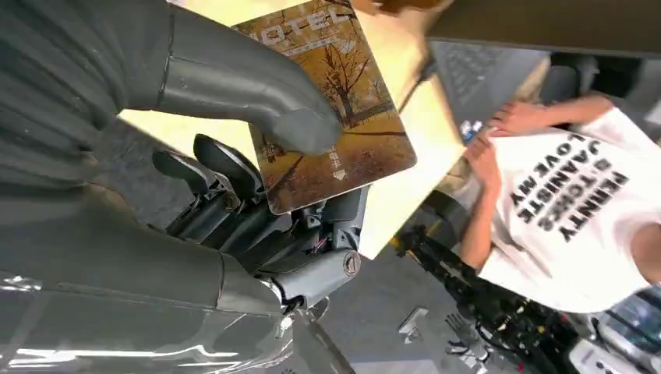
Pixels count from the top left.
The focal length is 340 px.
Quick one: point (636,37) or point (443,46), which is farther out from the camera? point (443,46)
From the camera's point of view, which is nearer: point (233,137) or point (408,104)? point (233,137)
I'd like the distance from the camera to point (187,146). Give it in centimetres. 31.4
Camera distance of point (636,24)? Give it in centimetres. 22.8
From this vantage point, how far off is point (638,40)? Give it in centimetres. 22.4
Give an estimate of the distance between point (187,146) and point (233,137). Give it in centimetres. 4.6
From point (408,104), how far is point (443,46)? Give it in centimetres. 9.0
